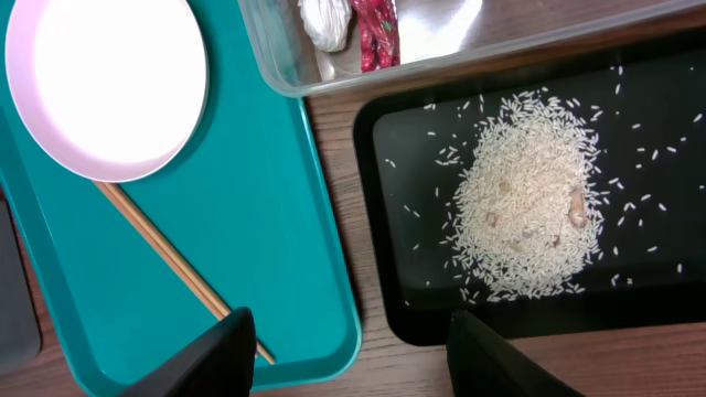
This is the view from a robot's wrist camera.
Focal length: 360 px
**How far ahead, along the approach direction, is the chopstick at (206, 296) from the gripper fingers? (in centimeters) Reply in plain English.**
That'd be 18.8 cm.

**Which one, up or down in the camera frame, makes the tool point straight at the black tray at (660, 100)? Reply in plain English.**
Go up to aim at the black tray at (660, 100).

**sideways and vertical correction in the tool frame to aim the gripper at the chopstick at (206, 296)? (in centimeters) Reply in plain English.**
To center the chopstick at (206, 296) on the tool axis, the gripper moves 13.3 cm to the left and 14.8 cm down.

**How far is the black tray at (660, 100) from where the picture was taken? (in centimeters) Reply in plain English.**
That's 25.0 cm.

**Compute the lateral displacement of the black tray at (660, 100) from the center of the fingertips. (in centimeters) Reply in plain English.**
Looks like 21.8 cm to the right.

